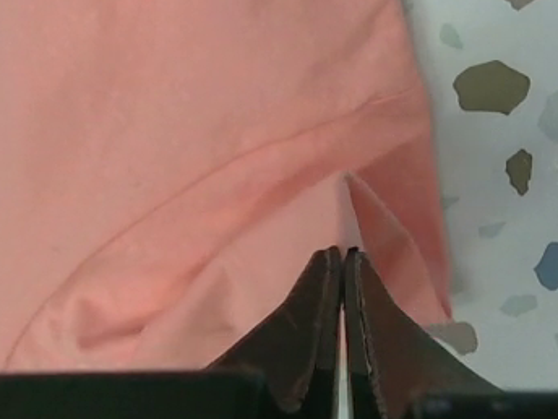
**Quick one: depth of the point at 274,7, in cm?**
19.4cm

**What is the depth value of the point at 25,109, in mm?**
236mm

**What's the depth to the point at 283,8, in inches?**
7.6in

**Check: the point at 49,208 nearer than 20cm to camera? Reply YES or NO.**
NO

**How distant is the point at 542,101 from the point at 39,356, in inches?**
8.2in

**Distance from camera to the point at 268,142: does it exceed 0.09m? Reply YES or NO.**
YES

